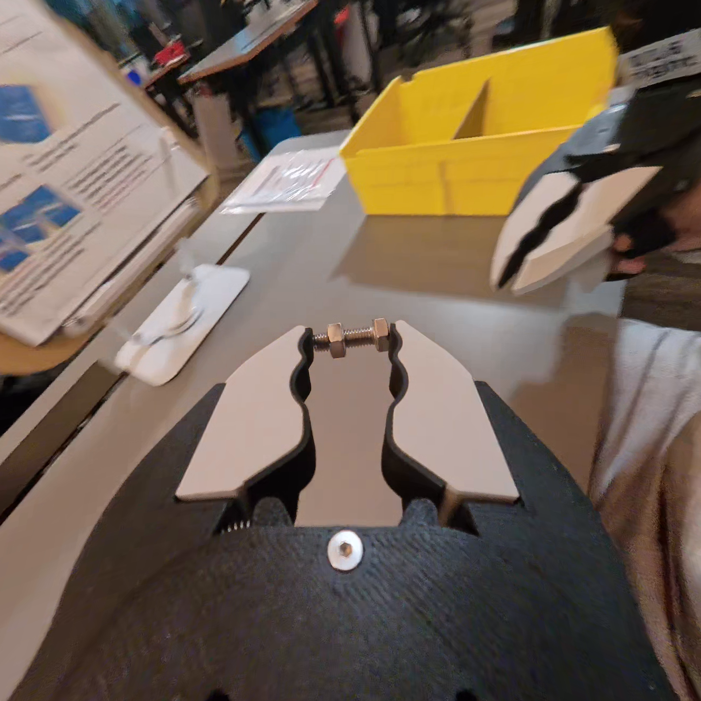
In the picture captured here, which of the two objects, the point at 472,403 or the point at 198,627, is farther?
the point at 472,403

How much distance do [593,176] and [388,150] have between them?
9.23 inches

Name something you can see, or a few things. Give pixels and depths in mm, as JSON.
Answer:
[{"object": "divided yellow bin", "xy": [436, 178], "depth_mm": 369}, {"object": "nut", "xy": [336, 340], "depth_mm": 137}, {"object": "poster board", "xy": [76, 171], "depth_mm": 315}, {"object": "grey table", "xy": [379, 265], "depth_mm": 411}]

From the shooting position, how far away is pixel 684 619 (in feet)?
0.643

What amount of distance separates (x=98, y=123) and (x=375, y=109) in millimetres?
357

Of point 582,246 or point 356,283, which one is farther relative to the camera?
point 356,283

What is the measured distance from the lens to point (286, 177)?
0.660 metres

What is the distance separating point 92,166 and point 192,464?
423 mm

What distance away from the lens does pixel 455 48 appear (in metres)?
2.586

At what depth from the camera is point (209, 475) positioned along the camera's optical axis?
0.066 meters

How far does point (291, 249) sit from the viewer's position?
505mm

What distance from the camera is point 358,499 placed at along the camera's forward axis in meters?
0.261

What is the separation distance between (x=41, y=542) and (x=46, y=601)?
0.074 meters

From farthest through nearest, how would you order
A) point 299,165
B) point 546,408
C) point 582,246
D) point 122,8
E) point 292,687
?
1. point 122,8
2. point 299,165
3. point 546,408
4. point 582,246
5. point 292,687

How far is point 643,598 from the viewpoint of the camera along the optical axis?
0.215 metres

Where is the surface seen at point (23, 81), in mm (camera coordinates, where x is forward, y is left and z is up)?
(294, 327, 269)

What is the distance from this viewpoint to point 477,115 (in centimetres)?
41.9

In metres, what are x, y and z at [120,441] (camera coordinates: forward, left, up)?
(0.397, 0.310, -0.123)
